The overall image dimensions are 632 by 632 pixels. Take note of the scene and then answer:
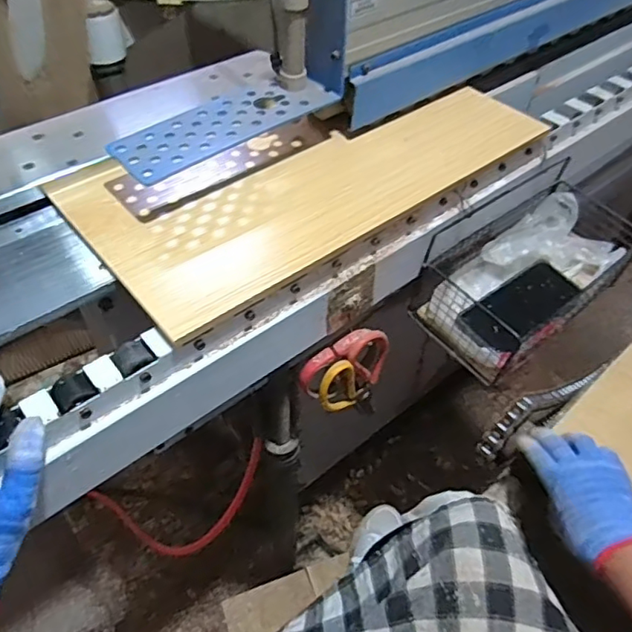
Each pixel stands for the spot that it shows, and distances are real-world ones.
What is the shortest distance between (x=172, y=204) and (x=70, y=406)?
0.740 ft

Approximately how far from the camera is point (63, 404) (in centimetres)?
41.4

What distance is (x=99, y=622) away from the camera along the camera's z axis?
1.132 metres

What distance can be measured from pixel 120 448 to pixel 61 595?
93.5 centimetres

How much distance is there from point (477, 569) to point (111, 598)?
0.943 metres

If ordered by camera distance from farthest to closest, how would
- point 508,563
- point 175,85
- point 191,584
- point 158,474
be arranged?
point 158,474
point 191,584
point 175,85
point 508,563

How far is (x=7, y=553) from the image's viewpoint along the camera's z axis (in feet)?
1.216

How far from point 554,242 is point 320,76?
373mm

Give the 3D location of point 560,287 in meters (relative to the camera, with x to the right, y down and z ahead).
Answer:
(0.306, -0.036, 0.717)

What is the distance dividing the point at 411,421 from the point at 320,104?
1016mm

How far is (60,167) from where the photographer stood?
0.558 meters

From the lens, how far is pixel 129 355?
44.3cm

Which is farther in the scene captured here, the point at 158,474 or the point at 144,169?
the point at 158,474

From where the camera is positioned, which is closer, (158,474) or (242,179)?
(242,179)

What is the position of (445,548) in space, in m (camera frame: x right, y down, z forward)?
(0.116, 0.208, 0.512)

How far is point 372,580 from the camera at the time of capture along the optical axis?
586mm

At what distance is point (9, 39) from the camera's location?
115.6 cm

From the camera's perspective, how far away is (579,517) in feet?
1.750

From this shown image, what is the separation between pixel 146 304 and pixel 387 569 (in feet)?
1.173

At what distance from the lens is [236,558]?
122.6cm

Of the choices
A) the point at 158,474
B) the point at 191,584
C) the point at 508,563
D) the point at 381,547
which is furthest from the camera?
the point at 158,474

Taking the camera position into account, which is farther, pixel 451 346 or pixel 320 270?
pixel 451 346

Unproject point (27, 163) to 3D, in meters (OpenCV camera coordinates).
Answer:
(-0.289, -0.153, 0.563)
